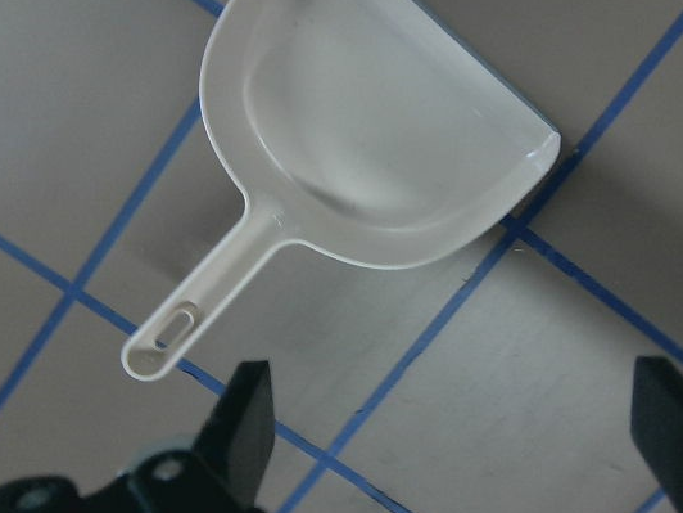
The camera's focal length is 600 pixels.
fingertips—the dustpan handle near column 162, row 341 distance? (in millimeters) 303
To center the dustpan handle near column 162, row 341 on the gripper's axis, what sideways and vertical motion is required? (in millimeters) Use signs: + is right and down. (-181, 93)
